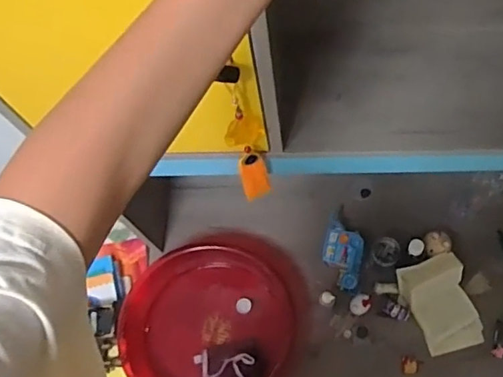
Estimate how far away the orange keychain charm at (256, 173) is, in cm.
74.5
